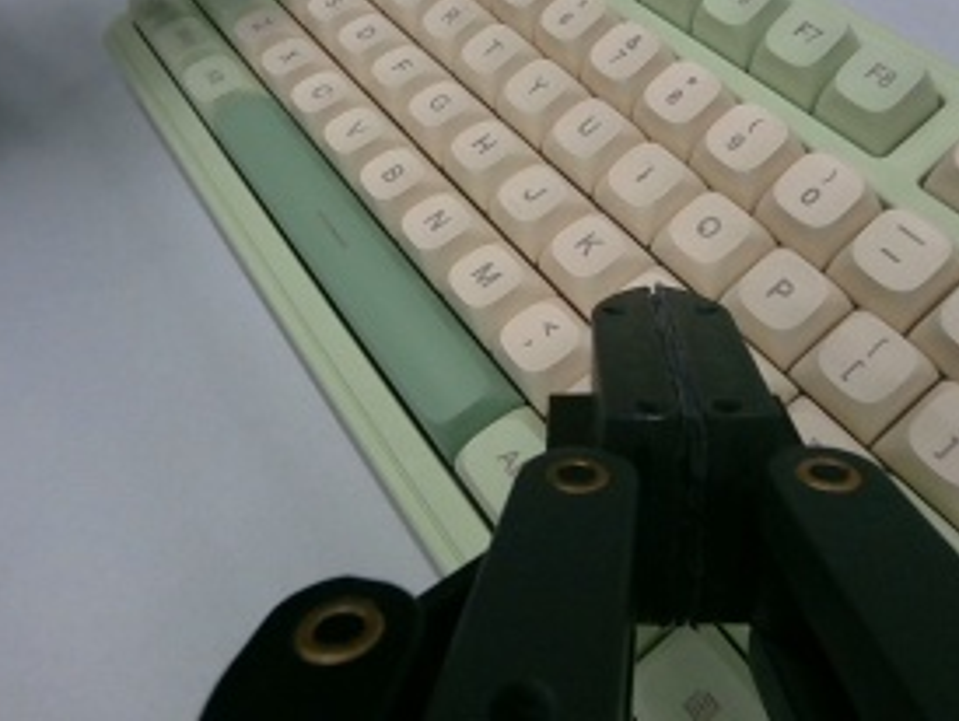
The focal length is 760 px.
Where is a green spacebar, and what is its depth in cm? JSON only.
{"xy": [456, 393], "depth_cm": 14.1}
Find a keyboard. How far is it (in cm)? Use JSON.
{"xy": [512, 110], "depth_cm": 17.7}
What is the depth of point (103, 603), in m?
0.160
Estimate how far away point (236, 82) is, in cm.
20.2
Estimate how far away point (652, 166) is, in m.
0.158
